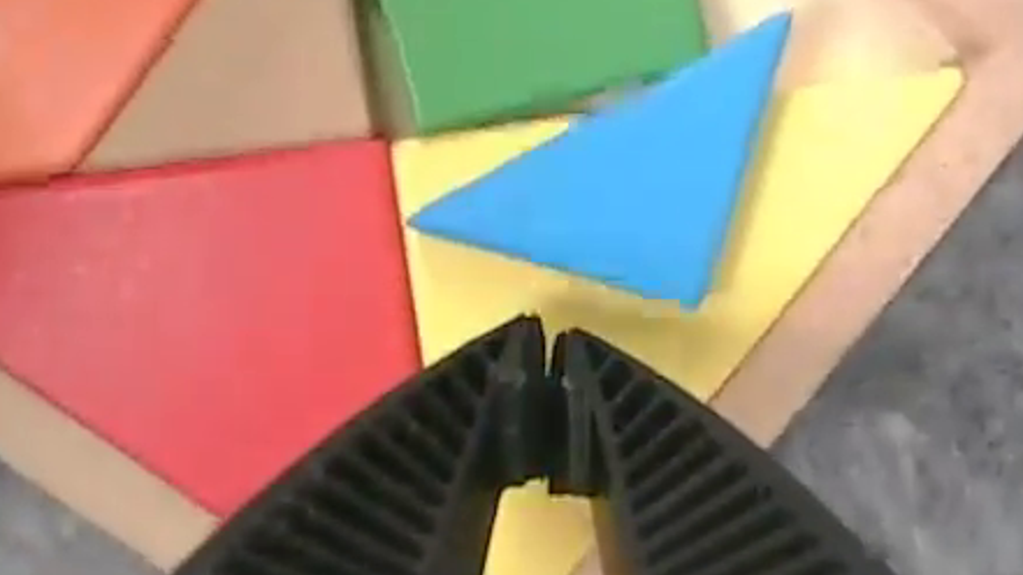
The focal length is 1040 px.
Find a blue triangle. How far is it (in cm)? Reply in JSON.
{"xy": [629, 191], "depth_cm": 12.1}
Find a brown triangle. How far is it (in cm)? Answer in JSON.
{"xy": [260, 59], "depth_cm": 12.0}
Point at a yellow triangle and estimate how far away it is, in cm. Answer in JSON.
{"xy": [850, 149], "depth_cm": 12.7}
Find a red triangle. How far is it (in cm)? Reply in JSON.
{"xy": [168, 304], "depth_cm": 12.3}
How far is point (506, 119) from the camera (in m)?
0.12
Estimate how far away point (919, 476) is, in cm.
14.2
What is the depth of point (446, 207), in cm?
12.1
